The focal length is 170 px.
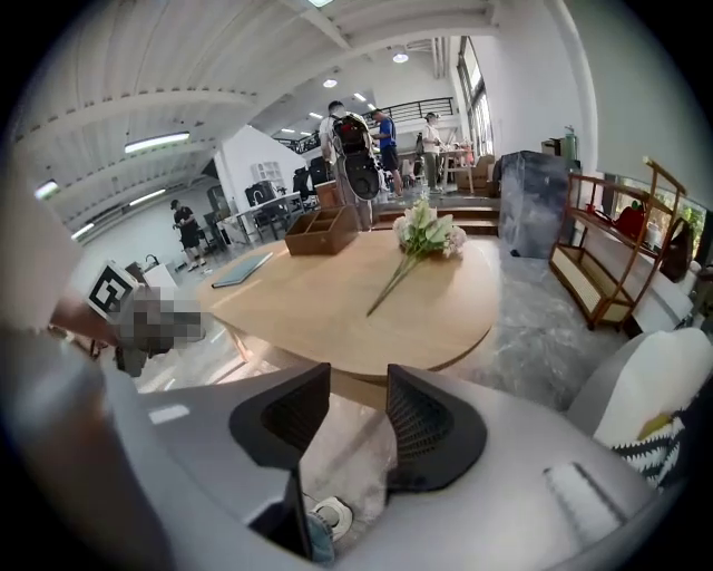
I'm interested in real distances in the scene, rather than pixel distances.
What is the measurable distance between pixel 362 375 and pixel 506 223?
1.736m

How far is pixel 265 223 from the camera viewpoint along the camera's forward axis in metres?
3.519

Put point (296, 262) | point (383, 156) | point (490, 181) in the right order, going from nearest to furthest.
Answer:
point (296, 262)
point (490, 181)
point (383, 156)

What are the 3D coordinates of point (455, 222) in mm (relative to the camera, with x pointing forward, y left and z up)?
(1677, -1062, 657)

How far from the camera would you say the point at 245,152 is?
324.8 centimetres

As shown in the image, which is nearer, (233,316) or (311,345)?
(311,345)

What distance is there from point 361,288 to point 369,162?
155.9 cm

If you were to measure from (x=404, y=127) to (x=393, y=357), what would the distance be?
698.8cm

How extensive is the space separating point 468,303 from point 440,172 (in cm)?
358.3

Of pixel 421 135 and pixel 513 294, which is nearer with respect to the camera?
pixel 513 294

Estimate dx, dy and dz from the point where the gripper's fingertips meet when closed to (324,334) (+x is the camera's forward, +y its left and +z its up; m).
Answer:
(0.112, 0.041, -0.018)

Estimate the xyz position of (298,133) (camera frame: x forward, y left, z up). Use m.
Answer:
(4.247, 2.032, 4.842)

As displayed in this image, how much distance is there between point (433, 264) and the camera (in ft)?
1.032

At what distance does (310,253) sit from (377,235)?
219 millimetres

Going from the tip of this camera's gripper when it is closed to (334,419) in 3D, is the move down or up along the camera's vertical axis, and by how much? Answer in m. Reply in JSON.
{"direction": "down", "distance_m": 0.408}

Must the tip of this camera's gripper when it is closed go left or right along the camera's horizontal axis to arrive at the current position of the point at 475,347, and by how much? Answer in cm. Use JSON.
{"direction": "right", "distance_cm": 13.8}

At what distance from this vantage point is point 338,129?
1.196m

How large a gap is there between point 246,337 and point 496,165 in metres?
2.901

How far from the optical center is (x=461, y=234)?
0.295 metres

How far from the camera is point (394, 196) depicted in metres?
2.898

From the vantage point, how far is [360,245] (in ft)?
1.580

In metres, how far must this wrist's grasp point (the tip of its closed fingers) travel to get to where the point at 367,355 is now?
0.080

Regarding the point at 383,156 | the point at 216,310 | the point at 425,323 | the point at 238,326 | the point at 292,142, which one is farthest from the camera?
the point at 292,142

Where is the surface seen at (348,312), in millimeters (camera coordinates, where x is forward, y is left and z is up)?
(247, 18, -47)

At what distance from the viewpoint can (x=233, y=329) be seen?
28.0cm

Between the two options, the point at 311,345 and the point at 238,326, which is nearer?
the point at 311,345

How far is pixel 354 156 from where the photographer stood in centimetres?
133.6
